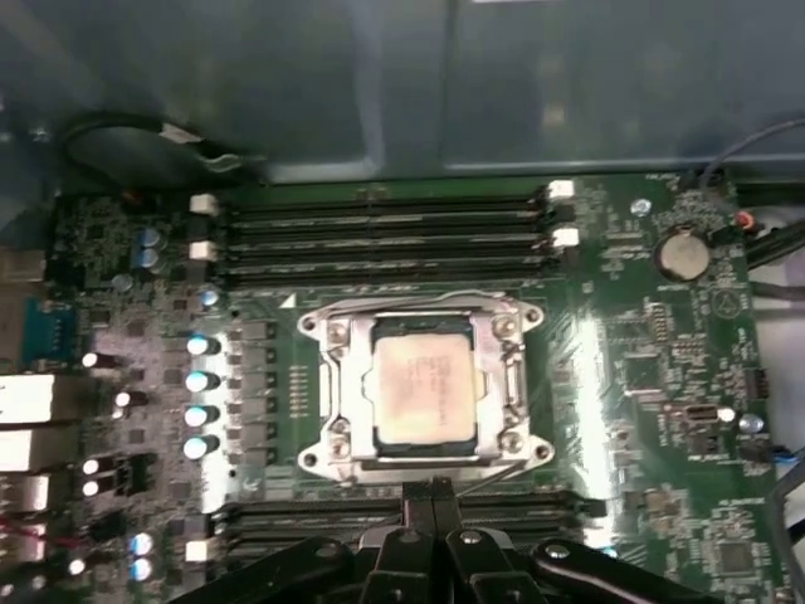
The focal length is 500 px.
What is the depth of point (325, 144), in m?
0.197
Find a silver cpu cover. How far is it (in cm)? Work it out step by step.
Position in the image: (346, 384)
Edge pixels: (320, 391), (525, 382)
Size in pixels = √((525 - 320)² + (391 - 382)²) = 205 px
True size ≈ 8.3 cm
Depth = focal length × true size / size in pixels = 500 × 8.3 / 205 = 20.2 cm
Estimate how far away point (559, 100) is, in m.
0.167
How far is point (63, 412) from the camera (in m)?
0.187
